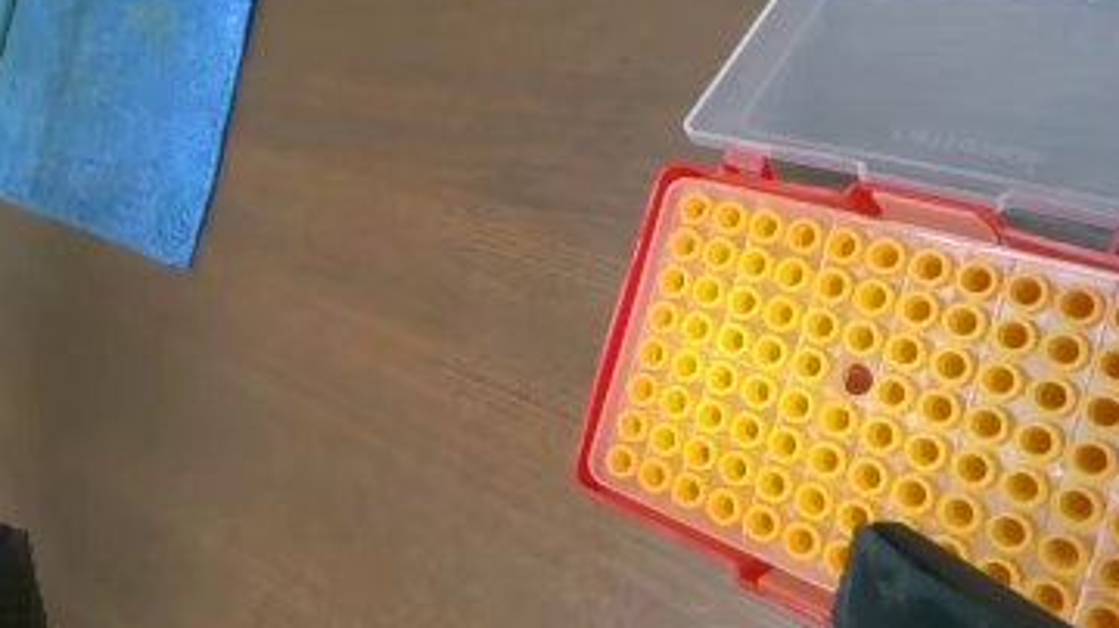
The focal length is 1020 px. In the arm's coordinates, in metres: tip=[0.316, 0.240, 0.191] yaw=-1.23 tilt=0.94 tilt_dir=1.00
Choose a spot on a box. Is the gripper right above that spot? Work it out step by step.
Box: at (909, 421)
Going straight down, the gripper lands at: (899, 518)
Offset right in the image: about 0.003 m
Offset up in the image: about 0.019 m
Image right, in the arm's axes = (cos(yaw), sin(yaw)) = (cos(-1.23), sin(-1.23)) = (0.334, -0.942)
Image up, in the arm's axes = (-sin(yaw), cos(yaw)) = (0.942, 0.334)
Move = offset right * image right + offset up * image up = 0.003 * (0.334, -0.942) + 0.019 * (0.942, 0.334) = (0.019, 0.004) m
Goal = tip + move = (0.316, 0.240) + (0.019, 0.004) = (0.335, 0.244) m
Distance to move = sqrt(0.019^2 + 0.004^2) = 0.019 m
Lined up (within 0.02 m)? 0.019 < 0.02, so yes
